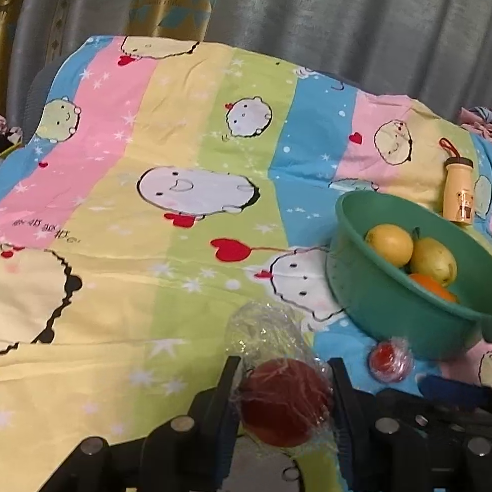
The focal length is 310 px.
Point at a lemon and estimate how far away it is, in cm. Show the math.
Location: (390, 245)
Edges: (372, 227), (411, 257)
Size in pixels = √((411 − 372)² + (257 − 227)²) = 49 px
Real size ≈ 5.7 cm
Distance from the camera = focal length × real size / size in pixels = 310 × 5.7 / 49 = 36.1 cm
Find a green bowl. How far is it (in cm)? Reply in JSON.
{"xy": [414, 307], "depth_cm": 21.0}
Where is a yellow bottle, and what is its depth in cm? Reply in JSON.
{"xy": [459, 189], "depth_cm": 53.3}
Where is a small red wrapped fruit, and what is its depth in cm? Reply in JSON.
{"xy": [389, 361], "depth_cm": 21.6}
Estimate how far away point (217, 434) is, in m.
0.074
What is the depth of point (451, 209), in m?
0.547
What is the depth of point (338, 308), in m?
0.279
